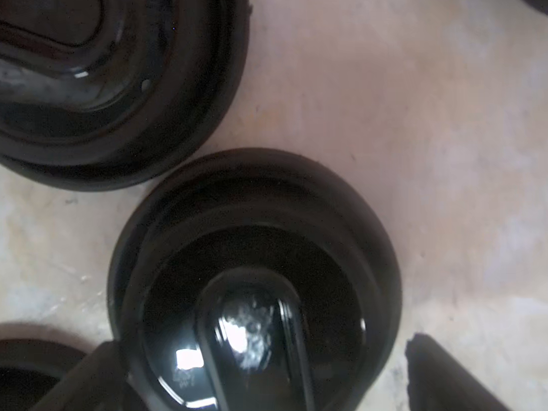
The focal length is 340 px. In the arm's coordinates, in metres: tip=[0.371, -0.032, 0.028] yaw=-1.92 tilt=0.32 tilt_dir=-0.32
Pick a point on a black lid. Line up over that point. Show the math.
Black lid: pixel (257, 297)
Where the gripper would land: (264, 363)
Offset right in the image ≈ -0.002 m
Offset up in the image ≈ 0.020 m
Image right, in the arm's axes = (cos(yaw), sin(yaw)) = (cos(-1.92), sin(-1.92)) = (-0.342, -0.940)
Image up, in the arm's axes = (-sin(yaw), cos(yaw)) = (0.940, -0.342)
Move = offset right × image right + offset up × image up = -0.002 × (-0.342, -0.940) + 0.020 × (0.940, -0.342) = (0.019, -0.005) m
Goal = tip + move = (0.371, -0.032) + (0.019, -0.005) = (0.390, -0.037) m
Length of the move = √(0.019² + (-0.005)²) = 0.01965 m
Lined up already (within 0.02 m)? 0.01965 < 0.02, so yes
